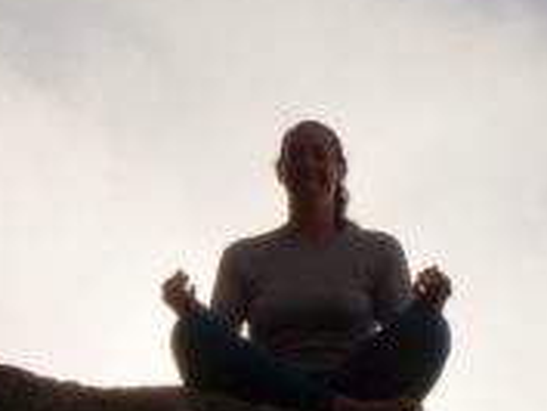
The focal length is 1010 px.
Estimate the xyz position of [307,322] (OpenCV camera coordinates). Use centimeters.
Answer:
(18, 59, 509)

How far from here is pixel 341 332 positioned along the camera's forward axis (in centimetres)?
506

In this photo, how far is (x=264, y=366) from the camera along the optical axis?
4.30 meters

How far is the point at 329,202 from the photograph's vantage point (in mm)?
5602

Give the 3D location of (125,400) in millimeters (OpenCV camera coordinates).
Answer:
(-564, 748, 3890)

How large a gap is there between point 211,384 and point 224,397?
0.95ft

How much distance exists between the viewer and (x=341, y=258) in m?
5.27

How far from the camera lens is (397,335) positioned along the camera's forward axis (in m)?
4.31

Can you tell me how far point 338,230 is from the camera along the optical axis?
18.2 feet

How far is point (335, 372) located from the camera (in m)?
4.52

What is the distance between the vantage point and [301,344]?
506cm

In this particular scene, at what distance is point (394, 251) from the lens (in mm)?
5317

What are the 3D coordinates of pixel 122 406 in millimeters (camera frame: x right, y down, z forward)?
(-571, 764, 3852)
